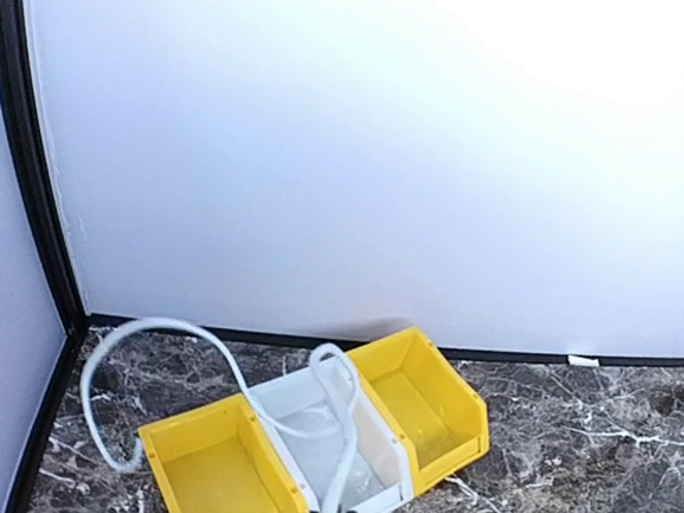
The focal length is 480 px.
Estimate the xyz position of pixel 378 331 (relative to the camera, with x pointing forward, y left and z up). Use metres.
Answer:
(0.684, -0.054, -0.108)

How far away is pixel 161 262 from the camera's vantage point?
585 mm

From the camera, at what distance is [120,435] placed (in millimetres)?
492

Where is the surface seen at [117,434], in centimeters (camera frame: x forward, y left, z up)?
(49.3, 26.4, -20.9)

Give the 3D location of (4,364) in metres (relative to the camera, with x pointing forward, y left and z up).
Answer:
(0.451, 0.394, -0.124)

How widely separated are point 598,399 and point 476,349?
0.219 metres

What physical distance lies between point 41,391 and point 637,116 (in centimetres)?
83.4

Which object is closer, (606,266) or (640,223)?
(640,223)

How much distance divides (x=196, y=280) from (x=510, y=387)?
469 millimetres

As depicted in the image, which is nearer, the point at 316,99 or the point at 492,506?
the point at 316,99

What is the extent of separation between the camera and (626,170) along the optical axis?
1.698ft

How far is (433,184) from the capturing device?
52.9cm

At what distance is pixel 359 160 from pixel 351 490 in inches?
14.38

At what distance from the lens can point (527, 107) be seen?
1.536 feet

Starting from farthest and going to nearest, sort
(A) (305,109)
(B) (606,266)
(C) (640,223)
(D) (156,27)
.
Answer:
(B) (606,266) > (C) (640,223) > (A) (305,109) > (D) (156,27)

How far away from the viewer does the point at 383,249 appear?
58.6cm

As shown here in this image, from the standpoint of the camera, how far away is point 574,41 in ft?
1.372

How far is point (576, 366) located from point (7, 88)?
86.9 cm

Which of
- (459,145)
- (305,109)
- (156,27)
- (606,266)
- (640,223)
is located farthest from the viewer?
(606,266)

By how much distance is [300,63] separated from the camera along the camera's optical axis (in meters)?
0.434

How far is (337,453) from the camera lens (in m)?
0.528

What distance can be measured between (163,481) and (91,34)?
0.443m

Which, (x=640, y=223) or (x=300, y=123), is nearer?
(x=300, y=123)
